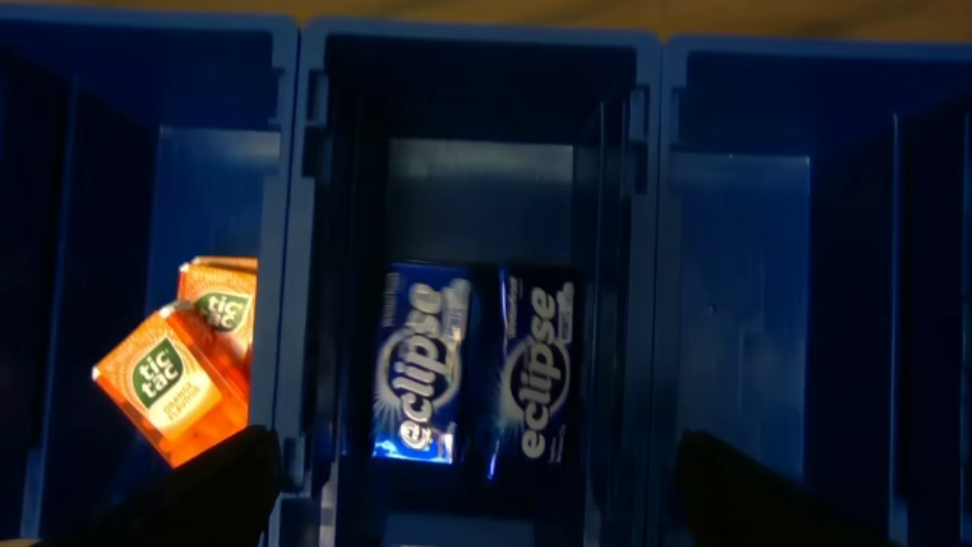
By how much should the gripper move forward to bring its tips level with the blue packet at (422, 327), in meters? 0.083m.
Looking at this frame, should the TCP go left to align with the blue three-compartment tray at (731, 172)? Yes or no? No.
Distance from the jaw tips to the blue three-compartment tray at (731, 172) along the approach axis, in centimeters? 14.0cm.
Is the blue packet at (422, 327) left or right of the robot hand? Left.
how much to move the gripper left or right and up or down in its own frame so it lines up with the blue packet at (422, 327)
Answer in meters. Left 0.025m; down 0.031m.
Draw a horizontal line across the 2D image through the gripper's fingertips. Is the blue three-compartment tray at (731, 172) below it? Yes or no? No.
